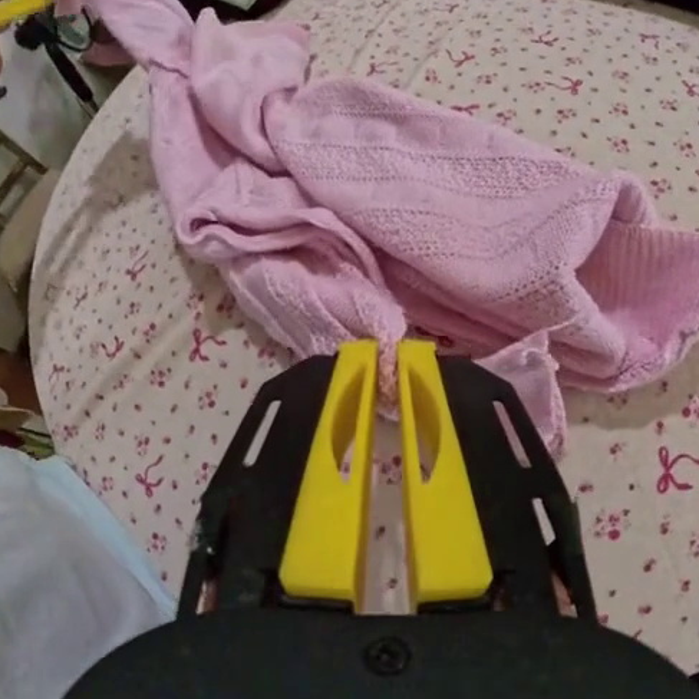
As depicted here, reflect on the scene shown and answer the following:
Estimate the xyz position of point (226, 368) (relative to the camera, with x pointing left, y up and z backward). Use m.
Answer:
(0.093, -0.014, -0.294)

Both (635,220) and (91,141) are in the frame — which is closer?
(635,220)

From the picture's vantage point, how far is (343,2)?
0.466m

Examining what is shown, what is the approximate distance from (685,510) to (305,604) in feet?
0.715

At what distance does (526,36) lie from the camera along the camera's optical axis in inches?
12.53

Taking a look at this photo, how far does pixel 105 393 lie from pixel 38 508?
122 mm

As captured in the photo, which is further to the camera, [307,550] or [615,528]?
[615,528]

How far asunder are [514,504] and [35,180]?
2151 mm

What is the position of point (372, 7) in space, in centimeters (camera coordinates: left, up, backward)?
(-2.2, 46.4, -43.2)

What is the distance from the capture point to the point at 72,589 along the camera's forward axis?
20.7 centimetres

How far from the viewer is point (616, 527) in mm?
171

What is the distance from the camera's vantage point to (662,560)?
15.5cm

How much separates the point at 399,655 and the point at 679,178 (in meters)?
0.334

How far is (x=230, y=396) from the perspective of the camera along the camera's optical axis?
0.285 metres

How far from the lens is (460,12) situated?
368mm

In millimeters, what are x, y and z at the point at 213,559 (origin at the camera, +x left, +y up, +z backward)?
(25, -37, -64)

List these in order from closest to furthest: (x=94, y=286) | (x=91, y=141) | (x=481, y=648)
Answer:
1. (x=481, y=648)
2. (x=94, y=286)
3. (x=91, y=141)

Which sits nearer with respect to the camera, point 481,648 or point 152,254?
point 481,648

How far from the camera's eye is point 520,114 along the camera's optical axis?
28.1cm

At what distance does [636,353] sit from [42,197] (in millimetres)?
1948

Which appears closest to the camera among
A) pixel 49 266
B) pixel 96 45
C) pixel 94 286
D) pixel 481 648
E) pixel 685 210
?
pixel 481 648

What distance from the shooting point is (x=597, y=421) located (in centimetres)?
19.1

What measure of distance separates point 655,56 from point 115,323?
60.2cm
